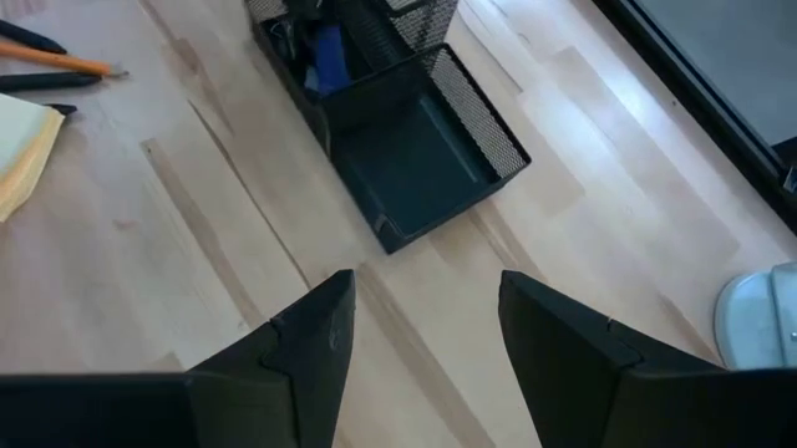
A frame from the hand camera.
* **pre-approach fingertip alignment for the orange pencil at (59, 62):** 9.7 in to the left and 2.4 in up
* **remaining stroke from the fingertips to the orange pencil at (59, 62):** 8.1 in
* **the organizer at (421, 147) from gripper fingertips:** 8.4 in
